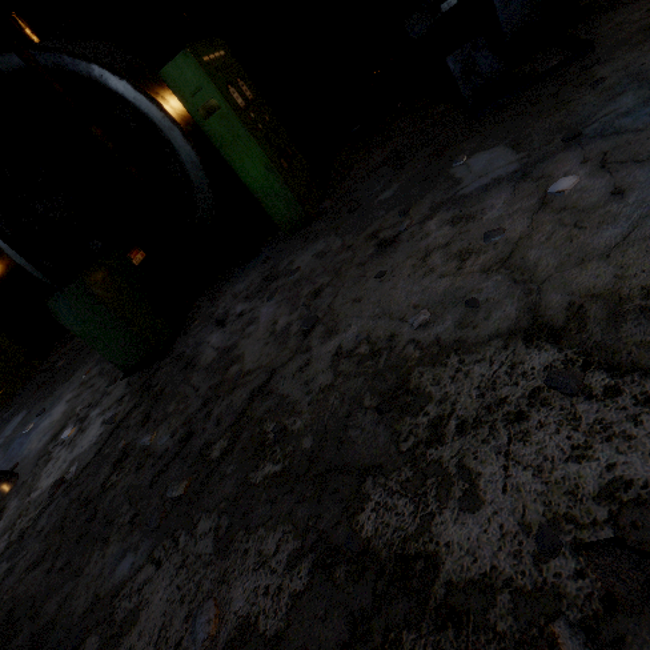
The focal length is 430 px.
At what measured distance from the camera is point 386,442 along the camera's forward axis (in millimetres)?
2318

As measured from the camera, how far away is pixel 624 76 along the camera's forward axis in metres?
3.56

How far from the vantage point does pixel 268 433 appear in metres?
3.01

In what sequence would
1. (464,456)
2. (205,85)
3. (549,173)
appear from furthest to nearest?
(205,85), (549,173), (464,456)

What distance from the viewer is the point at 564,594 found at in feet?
4.68

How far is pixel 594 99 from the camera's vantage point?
3.59 m

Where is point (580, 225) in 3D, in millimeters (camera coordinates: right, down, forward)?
(1602, -623, 2584)

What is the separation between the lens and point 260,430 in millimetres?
3088

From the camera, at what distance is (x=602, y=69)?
3.89 m

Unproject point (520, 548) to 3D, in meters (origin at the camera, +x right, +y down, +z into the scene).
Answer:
(0.72, 0.82, 1.60)

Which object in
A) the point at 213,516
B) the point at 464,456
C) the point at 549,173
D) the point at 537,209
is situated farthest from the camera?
the point at 549,173

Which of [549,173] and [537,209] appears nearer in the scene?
[537,209]

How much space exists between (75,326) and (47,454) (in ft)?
5.17

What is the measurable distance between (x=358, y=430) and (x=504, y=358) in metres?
0.91

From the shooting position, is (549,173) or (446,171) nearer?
(549,173)

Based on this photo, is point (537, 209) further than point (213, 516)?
Yes

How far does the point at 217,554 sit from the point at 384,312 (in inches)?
73.9

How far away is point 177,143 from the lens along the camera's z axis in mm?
5233

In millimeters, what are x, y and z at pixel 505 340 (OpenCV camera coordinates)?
(994, 81, 2312)

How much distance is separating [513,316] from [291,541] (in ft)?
5.59

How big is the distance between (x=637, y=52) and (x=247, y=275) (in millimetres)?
4843

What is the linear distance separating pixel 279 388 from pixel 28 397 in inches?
282

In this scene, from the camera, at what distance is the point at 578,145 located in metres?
3.22
